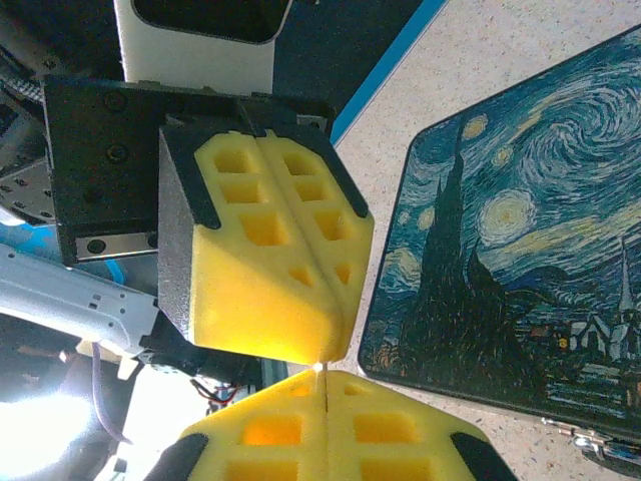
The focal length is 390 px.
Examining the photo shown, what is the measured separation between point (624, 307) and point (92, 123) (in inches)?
7.15

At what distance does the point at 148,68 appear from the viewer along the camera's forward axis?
11.4 cm

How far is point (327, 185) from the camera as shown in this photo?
4.38 inches

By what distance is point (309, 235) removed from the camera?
96mm

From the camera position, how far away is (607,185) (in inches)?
6.26

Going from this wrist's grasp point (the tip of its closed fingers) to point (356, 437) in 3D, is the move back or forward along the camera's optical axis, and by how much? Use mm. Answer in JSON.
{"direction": "back", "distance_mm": 25}

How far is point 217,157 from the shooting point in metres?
0.102

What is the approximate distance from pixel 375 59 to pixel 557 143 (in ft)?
1.741

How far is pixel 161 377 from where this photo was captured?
0.859 m

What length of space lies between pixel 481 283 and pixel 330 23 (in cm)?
55.6

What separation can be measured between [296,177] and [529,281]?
12.0 centimetres

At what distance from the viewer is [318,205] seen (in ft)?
0.342

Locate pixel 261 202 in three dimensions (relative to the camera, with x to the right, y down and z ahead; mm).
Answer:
(-15, -10, 97)

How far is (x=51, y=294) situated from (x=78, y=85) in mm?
373

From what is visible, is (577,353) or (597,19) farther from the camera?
(597,19)

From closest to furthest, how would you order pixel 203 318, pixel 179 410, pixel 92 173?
pixel 203 318 < pixel 92 173 < pixel 179 410

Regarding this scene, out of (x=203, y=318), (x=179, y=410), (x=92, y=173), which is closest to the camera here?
(x=203, y=318)

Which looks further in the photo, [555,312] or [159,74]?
[555,312]

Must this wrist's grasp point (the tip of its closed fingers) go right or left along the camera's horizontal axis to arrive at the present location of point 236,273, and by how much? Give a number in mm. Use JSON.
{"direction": "left", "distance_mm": 20}

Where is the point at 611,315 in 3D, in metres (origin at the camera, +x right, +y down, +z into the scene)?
(0.103, 0.025, 0.139)

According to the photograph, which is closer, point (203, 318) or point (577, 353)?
point (203, 318)

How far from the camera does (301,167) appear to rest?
115 millimetres

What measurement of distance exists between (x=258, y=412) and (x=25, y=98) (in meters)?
0.191

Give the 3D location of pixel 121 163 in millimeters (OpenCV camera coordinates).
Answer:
(-61, -25, 119)

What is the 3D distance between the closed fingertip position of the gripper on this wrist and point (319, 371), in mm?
8

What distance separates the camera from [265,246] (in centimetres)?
8.8

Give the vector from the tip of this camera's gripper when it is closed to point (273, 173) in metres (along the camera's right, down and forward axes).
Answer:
(-0.014, -0.053, 0.012)
